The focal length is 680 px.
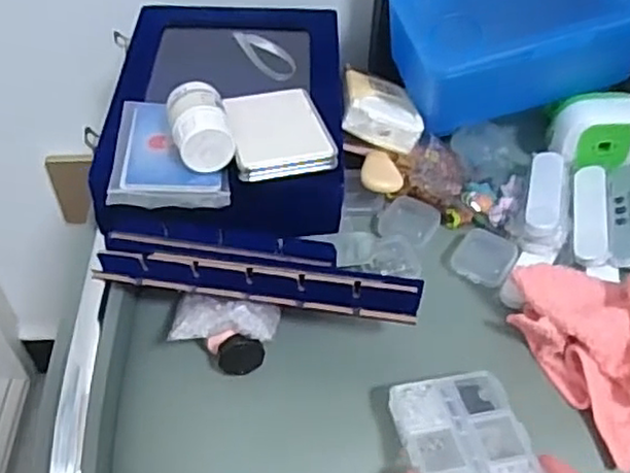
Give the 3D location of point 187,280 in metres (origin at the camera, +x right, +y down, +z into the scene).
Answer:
(-0.073, 0.025, 0.383)

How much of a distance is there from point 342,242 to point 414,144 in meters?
0.097

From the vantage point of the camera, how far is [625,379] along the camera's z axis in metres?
0.376

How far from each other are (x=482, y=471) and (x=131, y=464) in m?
0.190

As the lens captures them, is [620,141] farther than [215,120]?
Yes

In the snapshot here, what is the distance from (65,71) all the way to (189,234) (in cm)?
38.3

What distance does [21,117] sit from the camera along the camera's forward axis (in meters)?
0.687

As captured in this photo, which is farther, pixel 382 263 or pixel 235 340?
pixel 382 263

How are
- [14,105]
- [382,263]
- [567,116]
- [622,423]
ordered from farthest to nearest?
[14,105]
[567,116]
[382,263]
[622,423]

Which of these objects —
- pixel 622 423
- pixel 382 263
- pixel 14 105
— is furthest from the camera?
pixel 14 105

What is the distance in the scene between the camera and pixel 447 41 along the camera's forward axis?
430 millimetres

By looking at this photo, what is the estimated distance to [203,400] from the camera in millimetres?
393

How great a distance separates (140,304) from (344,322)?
0.129 metres

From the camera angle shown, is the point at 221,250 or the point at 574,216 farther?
the point at 574,216

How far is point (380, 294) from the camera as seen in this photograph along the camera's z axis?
14.81 inches

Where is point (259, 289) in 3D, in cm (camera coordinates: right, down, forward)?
(-3.1, 2.9, 37.8)

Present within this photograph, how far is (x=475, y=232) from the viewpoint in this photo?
45.6 centimetres

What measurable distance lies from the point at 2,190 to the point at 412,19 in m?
0.479

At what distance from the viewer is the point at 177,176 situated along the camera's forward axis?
1.311ft

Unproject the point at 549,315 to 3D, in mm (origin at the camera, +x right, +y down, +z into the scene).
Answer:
(128, 44, 384)

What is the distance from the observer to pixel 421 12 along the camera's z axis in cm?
45.1

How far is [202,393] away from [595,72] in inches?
13.04

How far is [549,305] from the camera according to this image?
0.386 metres
